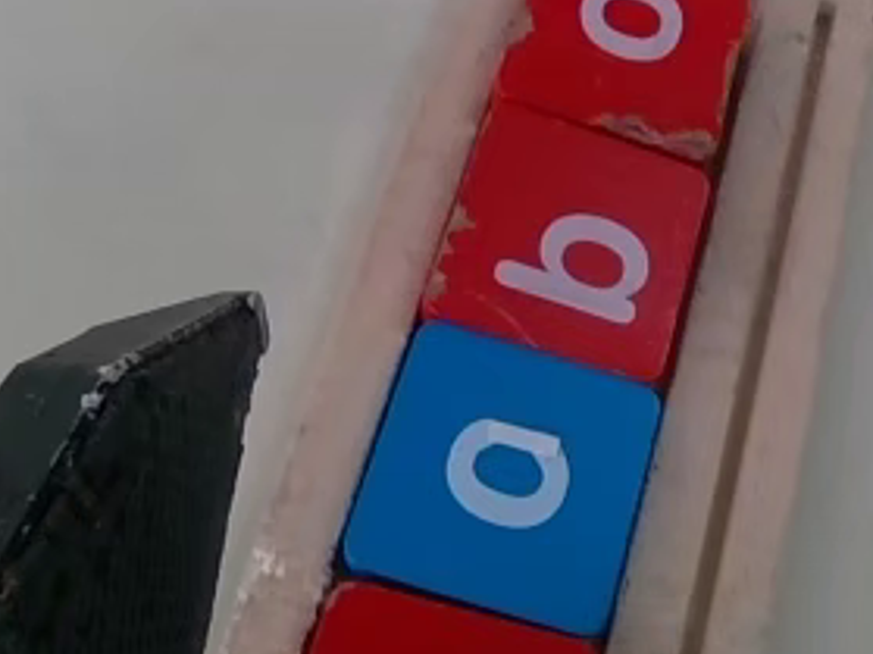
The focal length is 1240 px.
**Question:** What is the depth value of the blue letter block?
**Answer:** approx. 140 mm

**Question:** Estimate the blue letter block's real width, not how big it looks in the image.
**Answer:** approx. 31 mm

